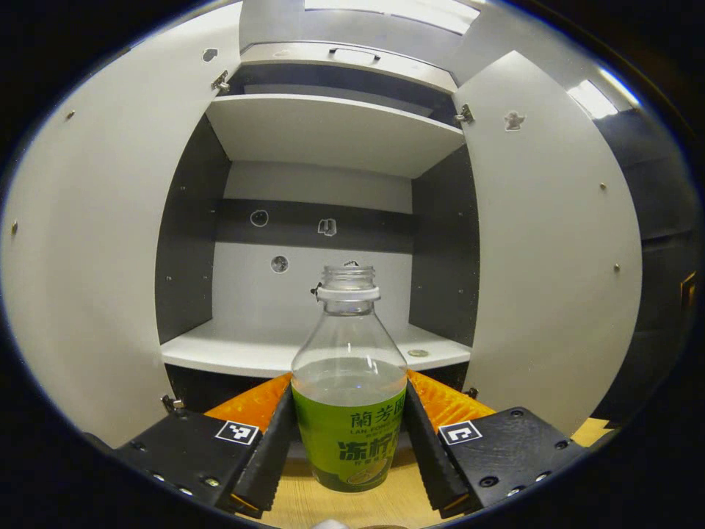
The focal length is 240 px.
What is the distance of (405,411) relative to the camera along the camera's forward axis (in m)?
0.106

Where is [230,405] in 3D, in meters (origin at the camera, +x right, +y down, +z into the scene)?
(-0.062, 0.079, 0.087)

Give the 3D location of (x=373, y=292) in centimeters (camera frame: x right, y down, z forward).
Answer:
(1.0, 1.5, 11.5)

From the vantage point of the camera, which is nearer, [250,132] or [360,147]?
[250,132]

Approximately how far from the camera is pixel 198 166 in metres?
0.324

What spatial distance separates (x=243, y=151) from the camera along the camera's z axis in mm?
462

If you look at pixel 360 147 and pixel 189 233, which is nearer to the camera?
pixel 189 233

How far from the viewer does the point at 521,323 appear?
0.839ft

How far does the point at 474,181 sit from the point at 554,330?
316mm

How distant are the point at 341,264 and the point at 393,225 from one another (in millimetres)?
184

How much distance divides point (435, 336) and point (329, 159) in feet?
1.738

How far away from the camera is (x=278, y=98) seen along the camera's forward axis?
0.285 m

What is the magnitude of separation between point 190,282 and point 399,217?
53.2cm

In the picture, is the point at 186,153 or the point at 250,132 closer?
the point at 186,153

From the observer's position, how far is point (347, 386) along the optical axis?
0.094 m

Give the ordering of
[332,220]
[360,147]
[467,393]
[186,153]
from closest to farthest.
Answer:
[186,153]
[467,393]
[360,147]
[332,220]

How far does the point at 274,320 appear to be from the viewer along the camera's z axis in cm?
54.0

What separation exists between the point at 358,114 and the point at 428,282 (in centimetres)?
43.7

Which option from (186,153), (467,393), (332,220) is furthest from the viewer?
(332,220)

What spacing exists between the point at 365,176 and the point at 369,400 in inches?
24.25

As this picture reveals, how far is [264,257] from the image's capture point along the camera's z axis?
53.6 cm

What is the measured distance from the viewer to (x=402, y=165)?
55.0 cm

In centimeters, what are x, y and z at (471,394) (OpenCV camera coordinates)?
(20.7, 25.5, 31.6)
